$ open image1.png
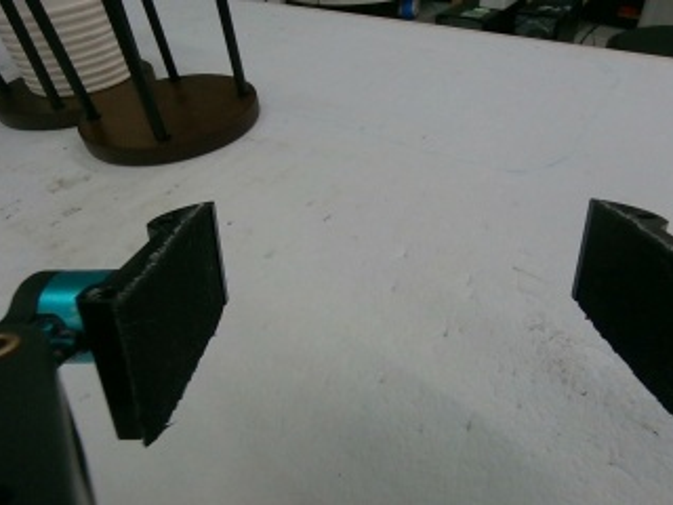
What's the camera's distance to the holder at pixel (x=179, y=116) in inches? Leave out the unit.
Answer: 10.9
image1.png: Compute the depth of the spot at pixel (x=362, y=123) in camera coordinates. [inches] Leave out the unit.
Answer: 10.9
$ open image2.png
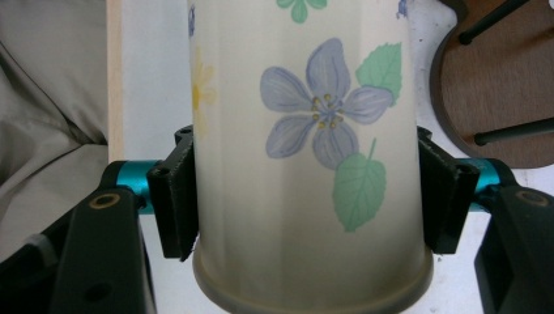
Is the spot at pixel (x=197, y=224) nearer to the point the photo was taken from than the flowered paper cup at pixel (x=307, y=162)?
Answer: no
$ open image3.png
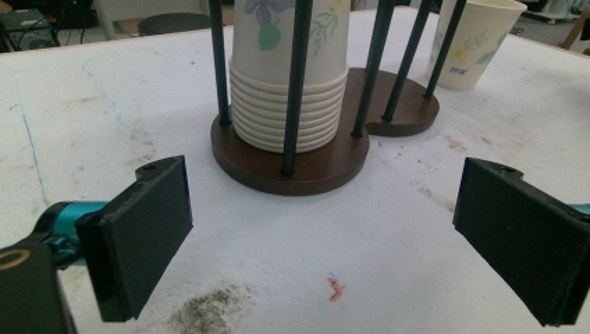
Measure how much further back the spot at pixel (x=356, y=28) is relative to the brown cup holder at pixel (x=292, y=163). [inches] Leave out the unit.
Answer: 12.0
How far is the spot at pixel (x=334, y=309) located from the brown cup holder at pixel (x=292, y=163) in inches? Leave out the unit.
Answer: 3.0
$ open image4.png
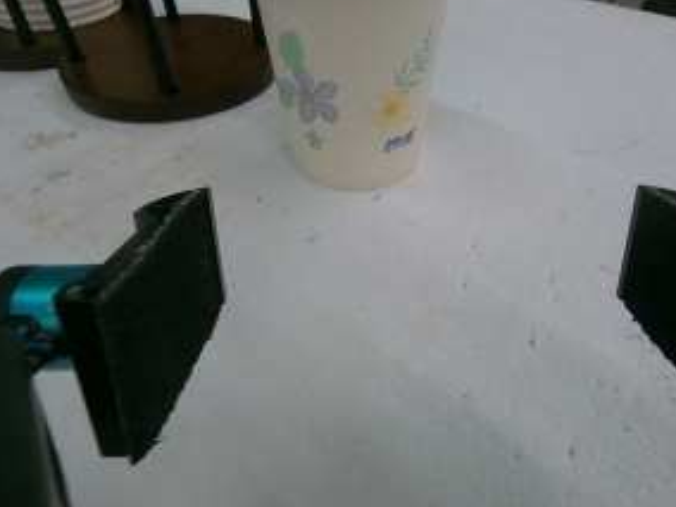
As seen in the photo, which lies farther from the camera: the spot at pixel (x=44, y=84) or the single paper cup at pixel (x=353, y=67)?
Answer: spot at pixel (x=44, y=84)
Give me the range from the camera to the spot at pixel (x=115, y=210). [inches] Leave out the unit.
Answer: 7.7
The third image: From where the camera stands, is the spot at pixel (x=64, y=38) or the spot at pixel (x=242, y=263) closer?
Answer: spot at pixel (x=242, y=263)
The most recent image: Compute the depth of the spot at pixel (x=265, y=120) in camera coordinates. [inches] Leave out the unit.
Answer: 9.5
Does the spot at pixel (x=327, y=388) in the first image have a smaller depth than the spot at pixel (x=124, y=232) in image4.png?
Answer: yes
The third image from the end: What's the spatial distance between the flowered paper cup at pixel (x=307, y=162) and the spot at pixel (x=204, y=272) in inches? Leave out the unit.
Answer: 1.5
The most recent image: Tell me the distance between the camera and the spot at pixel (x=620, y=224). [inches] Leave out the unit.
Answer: 7.2
